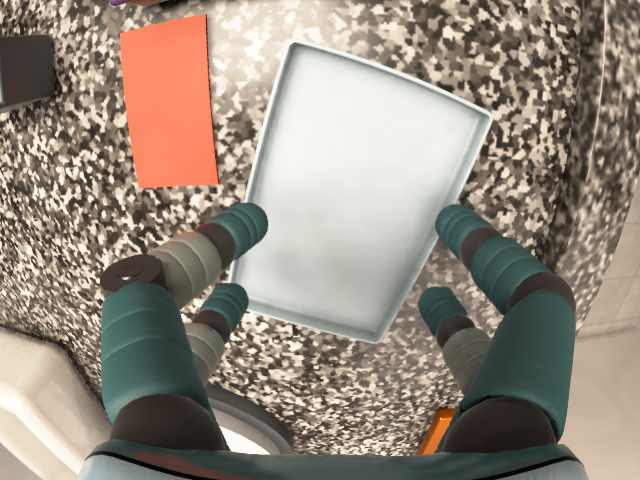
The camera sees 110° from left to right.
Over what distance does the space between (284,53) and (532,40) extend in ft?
0.409

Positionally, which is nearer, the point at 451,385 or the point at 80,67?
the point at 80,67

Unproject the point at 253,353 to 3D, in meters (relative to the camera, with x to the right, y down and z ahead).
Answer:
(-0.048, 0.083, 0.230)

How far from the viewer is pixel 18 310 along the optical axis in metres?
0.238

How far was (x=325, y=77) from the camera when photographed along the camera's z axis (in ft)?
0.459

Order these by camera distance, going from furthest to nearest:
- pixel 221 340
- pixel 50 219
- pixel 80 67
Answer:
pixel 50 219 > pixel 80 67 > pixel 221 340

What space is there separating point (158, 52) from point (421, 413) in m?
0.328

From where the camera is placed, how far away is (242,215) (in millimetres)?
107

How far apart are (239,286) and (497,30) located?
172mm

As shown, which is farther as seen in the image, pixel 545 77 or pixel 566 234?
pixel 566 234

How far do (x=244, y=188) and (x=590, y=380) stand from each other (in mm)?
1759

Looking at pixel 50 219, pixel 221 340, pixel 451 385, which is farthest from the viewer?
pixel 451 385

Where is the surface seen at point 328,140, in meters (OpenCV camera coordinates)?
(0.004, -0.047, 0.154)

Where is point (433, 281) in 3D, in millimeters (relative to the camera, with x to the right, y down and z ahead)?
(69, 25, 193)

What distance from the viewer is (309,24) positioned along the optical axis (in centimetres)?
13.1

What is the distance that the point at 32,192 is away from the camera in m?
0.176

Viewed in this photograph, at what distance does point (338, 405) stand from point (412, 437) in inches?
3.93

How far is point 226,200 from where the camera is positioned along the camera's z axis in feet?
0.572

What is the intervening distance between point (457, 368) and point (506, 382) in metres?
0.061

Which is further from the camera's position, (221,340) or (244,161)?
(244,161)

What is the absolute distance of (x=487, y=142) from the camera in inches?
5.97

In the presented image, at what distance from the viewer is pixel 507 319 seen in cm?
6.2

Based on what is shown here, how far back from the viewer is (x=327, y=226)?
0.176 m
